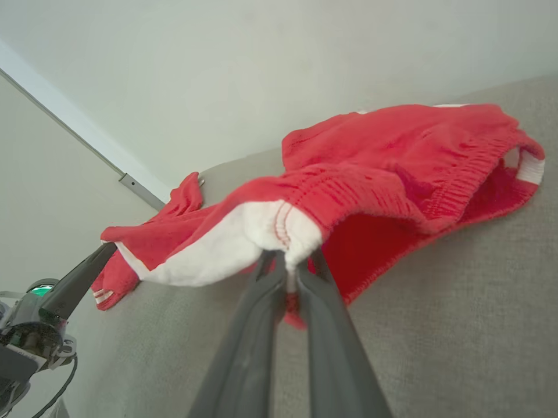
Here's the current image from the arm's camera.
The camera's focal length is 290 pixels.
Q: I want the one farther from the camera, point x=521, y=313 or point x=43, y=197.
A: point x=43, y=197
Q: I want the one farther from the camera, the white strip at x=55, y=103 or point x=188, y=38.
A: white strip at x=55, y=103
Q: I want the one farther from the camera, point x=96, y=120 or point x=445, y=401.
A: point x=96, y=120
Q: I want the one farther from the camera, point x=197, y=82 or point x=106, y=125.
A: point x=106, y=125
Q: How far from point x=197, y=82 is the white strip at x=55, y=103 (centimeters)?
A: 55.4
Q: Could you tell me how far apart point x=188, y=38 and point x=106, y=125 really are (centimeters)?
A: 49.3
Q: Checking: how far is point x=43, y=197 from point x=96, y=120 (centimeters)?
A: 30.8
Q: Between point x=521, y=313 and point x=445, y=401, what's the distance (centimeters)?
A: 4.8
